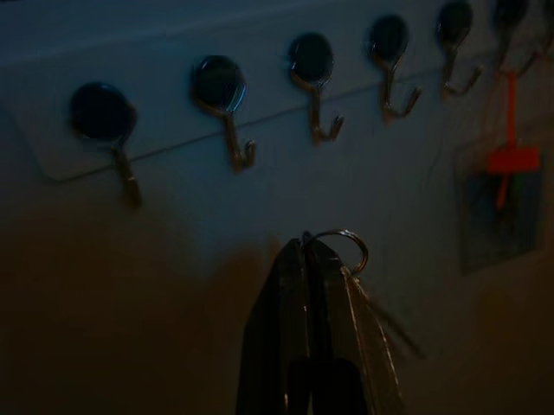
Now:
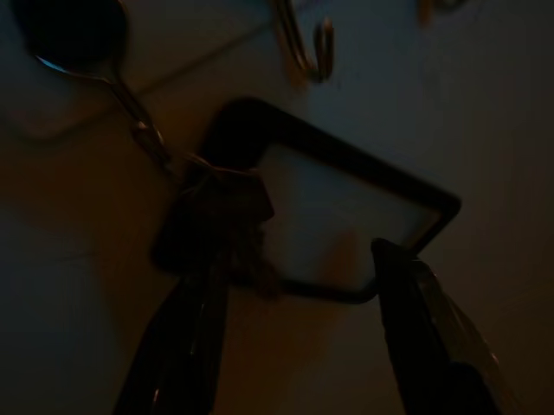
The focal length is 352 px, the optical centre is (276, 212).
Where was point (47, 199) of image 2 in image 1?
[46, 211]
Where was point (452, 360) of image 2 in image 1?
on the gripper
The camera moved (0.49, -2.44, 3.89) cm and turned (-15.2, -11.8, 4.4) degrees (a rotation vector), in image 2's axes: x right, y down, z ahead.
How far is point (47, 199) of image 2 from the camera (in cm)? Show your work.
Same point in image 1: (46, 211)
Lens distortion: small
With the camera's turn undone = (46, 211) rotated by (15.2, 11.8, -4.4) degrees = (131, 134)
Disparity in x = 131 - 47 = 84 px
Pixels from centre = 131 - 276 = -145 px
Depth = (focal length * move right - pixels from centre * move ahead) / disparity = (352 * 0.49 - (-145) * 3.89) / 84 = (172.48 - (-564.05)) / 84 = 736.53 / 84 = 8.8 cm
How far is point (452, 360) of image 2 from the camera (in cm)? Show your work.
Same point in image 1: it moves with the camera, so can't triangulate
Estimated depth: about 6.5 cm
